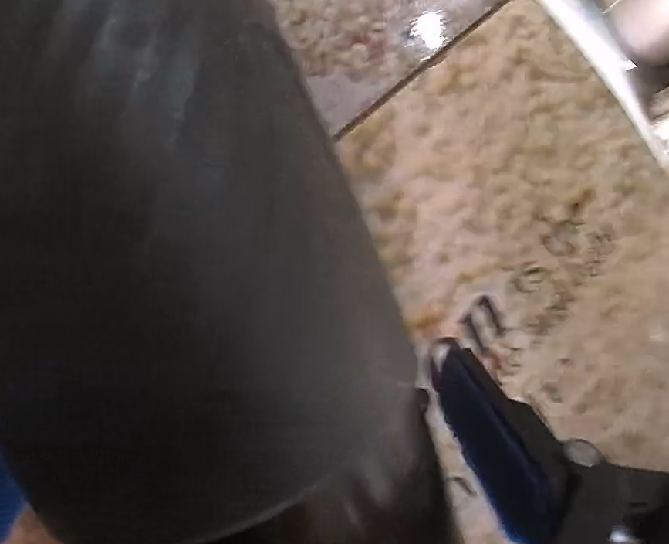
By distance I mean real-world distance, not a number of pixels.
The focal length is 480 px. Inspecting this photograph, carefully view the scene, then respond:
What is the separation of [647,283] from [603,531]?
14.9cm

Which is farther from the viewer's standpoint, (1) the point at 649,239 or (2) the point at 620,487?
(1) the point at 649,239

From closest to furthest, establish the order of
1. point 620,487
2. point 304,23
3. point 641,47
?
point 620,487 < point 304,23 < point 641,47

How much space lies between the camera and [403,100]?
0.151 metres

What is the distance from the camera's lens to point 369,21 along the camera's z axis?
15.1cm

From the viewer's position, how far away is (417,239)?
5.89 inches

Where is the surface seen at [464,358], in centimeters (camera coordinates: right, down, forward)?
(3.2, 2.1, 11.2)

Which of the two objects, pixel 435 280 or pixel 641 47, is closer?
pixel 435 280

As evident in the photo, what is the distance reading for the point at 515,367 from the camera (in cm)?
15.5

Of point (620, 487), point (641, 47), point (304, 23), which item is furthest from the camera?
point (641, 47)

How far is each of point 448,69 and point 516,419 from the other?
0.120 m

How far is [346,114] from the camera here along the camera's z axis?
0.147 meters

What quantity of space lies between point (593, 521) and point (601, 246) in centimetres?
13.2

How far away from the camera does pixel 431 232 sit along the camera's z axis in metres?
0.151

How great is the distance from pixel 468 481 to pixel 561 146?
0.123m

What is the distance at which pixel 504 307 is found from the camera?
0.507 ft

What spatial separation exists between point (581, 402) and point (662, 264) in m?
0.070

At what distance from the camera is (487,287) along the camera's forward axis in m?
0.153

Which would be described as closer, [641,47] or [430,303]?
[430,303]

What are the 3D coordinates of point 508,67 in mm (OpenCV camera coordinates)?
(69, -74, 159)

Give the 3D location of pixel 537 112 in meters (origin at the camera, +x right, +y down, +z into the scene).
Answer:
(0.079, -0.057, 0.161)

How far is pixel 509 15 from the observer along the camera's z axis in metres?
0.162

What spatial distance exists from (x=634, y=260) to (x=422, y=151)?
104mm
